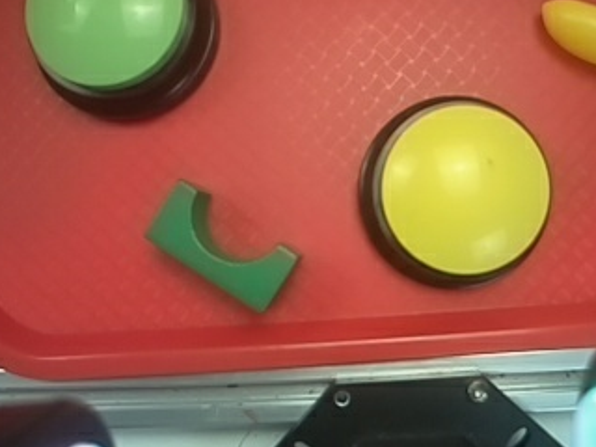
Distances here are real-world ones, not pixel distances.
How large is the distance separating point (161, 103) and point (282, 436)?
0.164 meters

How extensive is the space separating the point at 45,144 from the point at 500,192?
0.210 metres

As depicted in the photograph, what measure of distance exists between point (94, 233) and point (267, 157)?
88mm

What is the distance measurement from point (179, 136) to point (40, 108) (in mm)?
69

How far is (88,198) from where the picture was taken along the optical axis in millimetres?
296

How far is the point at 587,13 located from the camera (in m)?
0.261

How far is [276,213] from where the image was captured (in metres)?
0.289

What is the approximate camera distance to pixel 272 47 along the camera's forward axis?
0.293 m

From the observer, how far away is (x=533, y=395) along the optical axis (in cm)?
27.7

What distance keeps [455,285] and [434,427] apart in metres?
0.064

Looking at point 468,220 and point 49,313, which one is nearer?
point 468,220

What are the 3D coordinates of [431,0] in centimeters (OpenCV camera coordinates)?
(6.3, -10.7, 28.8)

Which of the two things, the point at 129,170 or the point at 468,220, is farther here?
the point at 129,170

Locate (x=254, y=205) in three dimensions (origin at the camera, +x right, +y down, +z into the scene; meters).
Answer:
(-0.021, -0.008, 0.290)

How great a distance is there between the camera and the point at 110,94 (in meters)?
0.276

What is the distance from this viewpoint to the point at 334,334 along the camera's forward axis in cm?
27.9

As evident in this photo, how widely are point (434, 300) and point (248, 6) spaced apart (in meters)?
0.165

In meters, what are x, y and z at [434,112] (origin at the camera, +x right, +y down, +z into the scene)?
(0.057, -0.047, 0.256)

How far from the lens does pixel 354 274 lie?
11.23 inches

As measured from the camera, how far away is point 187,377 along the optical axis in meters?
0.292
